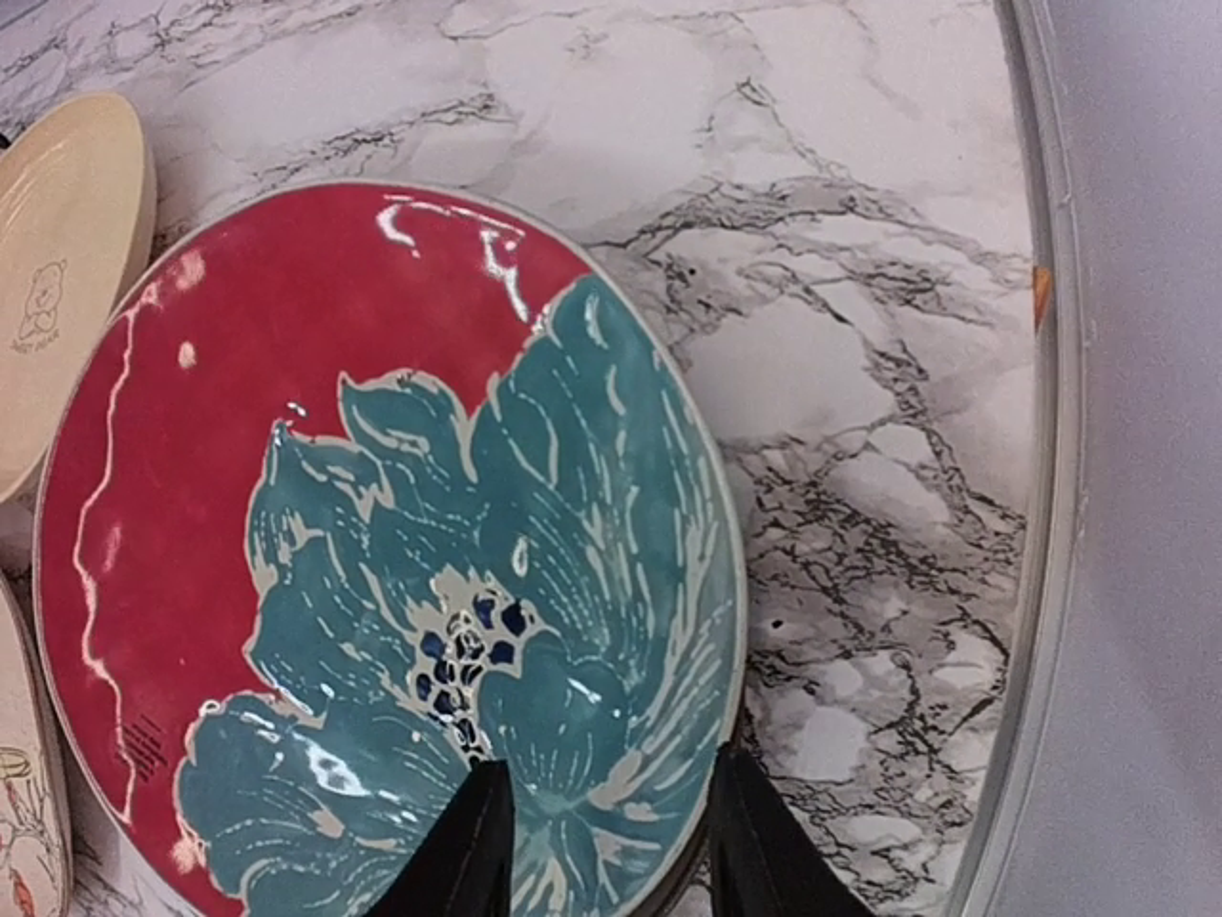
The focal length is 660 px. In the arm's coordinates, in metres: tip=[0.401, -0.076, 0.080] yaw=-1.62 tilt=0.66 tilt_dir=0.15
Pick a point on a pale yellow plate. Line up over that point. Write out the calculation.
Pale yellow plate: at (79, 186)
Going straight down, the gripper lands at: (635, 726)
Error right in the image ≈ -0.259 m
Error up in the image ≈ 0.199 m
Image right, in the arm's axes = (cos(yaw), sin(yaw)) = (cos(-1.62), sin(-1.62)) = (-0.049, -0.999)
Image up, in the arm's axes = (-sin(yaw), cos(yaw)) = (0.999, -0.049)
Move = error right · image right + error up · image up = -0.259 · (-0.049, -0.999) + 0.199 · (0.999, -0.049) = (0.211, 0.249) m
Goal = tip + move = (0.401, -0.076) + (0.211, 0.249) = (0.612, 0.173) m
Length of the move = √(0.211² + 0.249²) = 0.326 m
Already lined up (within 0.02 m)? 0.326 ≥ 0.02, so no
